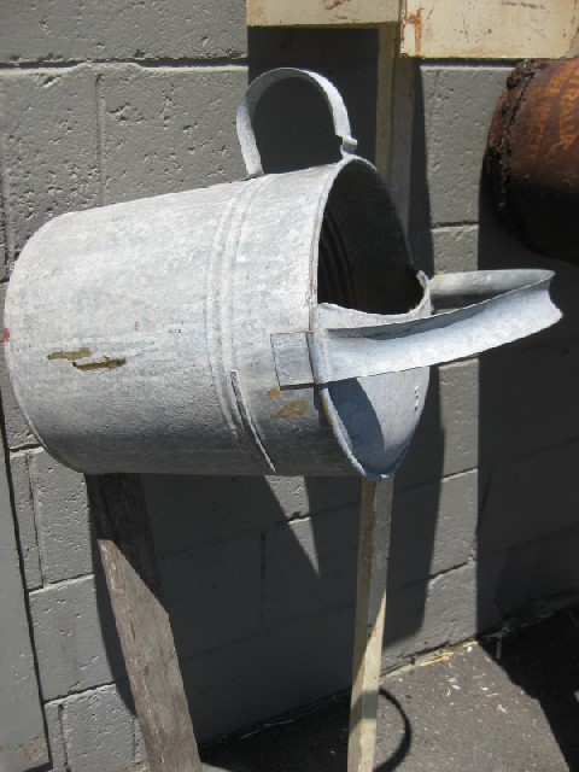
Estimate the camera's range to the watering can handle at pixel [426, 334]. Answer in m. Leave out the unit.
1.191
